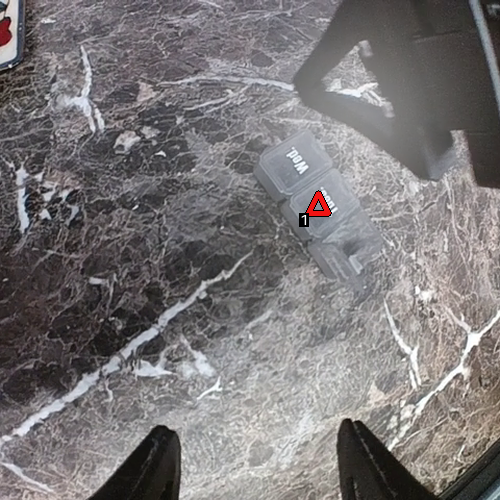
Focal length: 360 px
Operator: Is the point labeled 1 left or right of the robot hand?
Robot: right
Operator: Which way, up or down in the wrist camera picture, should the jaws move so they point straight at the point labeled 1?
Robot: up
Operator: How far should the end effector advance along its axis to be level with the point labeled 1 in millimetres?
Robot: 128
